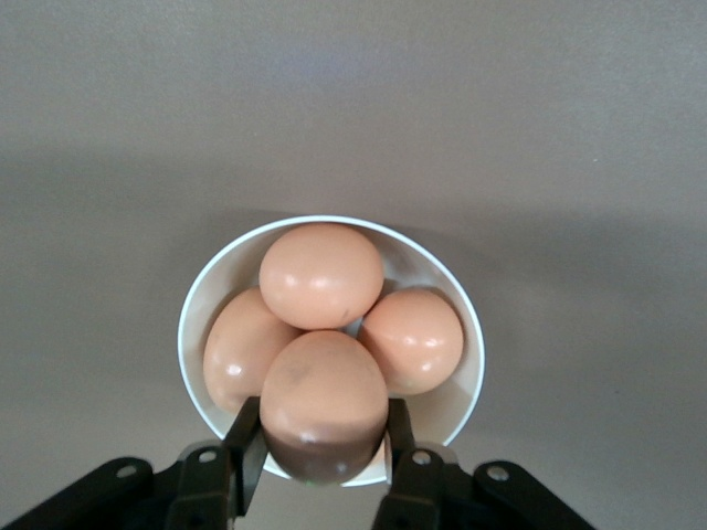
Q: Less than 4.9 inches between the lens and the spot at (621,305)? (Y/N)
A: N
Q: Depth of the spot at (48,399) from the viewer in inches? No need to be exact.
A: 9 inches
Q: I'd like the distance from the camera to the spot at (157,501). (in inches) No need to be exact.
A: 4 inches
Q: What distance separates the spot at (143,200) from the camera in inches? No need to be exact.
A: 8 inches
